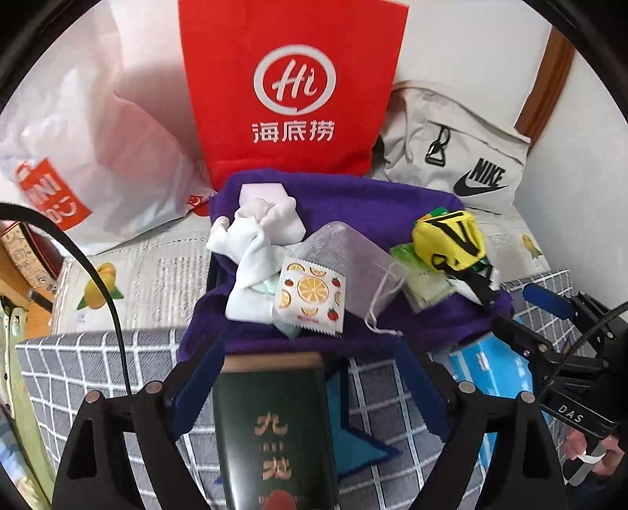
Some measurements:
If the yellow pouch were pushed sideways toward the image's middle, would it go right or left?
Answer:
left
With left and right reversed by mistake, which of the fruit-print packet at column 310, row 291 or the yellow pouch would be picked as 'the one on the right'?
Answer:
the fruit-print packet
